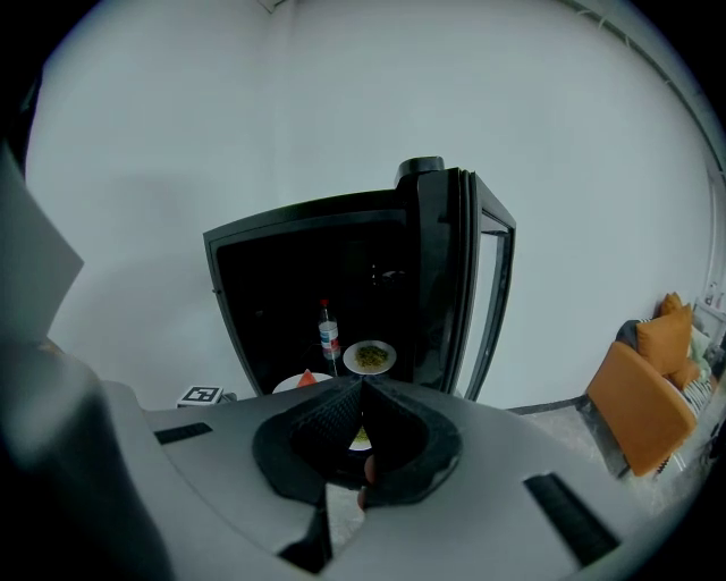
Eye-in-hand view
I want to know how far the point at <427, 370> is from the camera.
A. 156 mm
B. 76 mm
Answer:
A. 156 mm
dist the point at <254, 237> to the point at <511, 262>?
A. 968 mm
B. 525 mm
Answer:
B. 525 mm
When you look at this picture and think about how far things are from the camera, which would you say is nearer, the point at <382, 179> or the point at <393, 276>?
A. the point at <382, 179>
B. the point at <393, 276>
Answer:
B. the point at <393, 276>
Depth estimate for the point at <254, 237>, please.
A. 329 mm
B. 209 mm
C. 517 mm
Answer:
B. 209 mm
